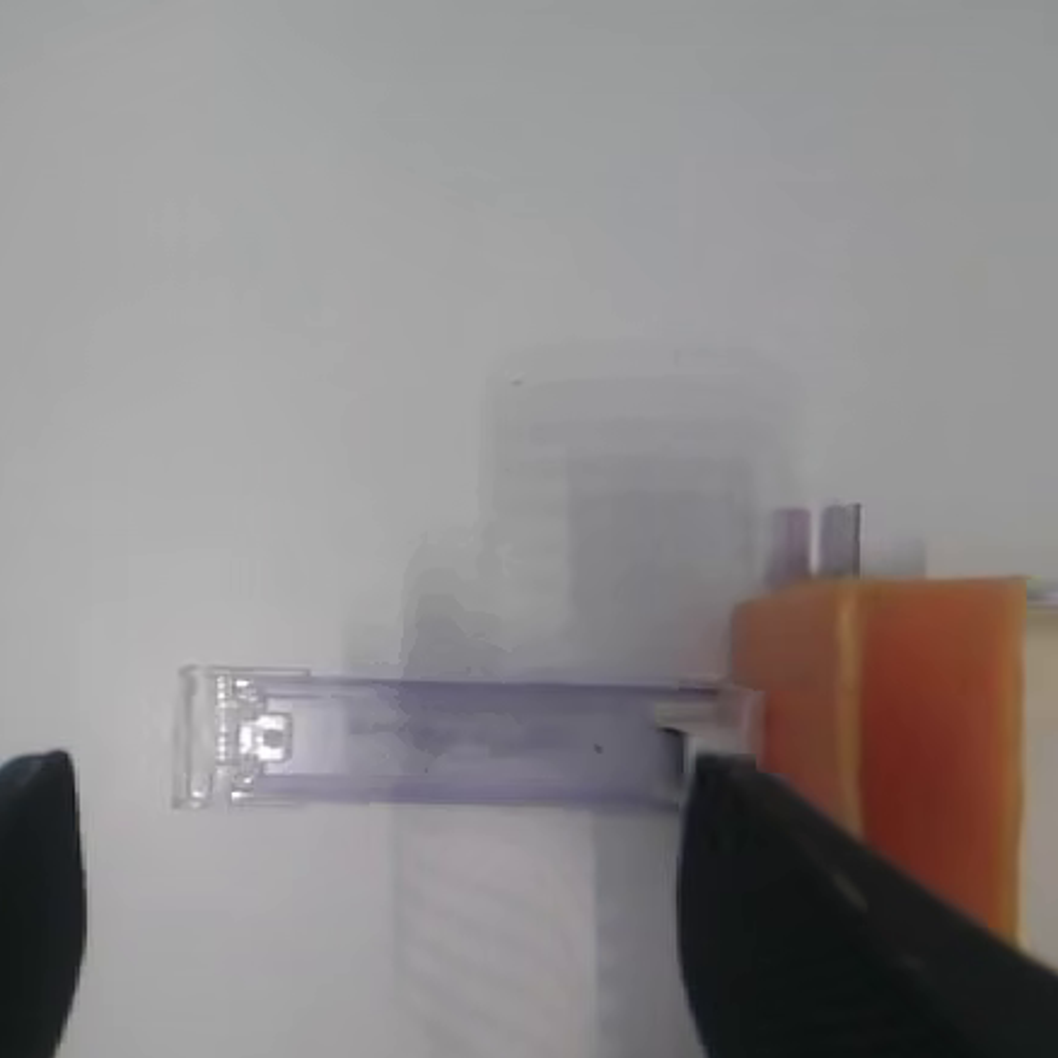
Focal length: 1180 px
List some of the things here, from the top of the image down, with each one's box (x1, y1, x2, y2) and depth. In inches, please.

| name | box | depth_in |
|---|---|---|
| orange box | [732, 577, 1027, 937] | 10.6 |
| clear plastic case | [176, 667, 756, 809] | 13.2 |

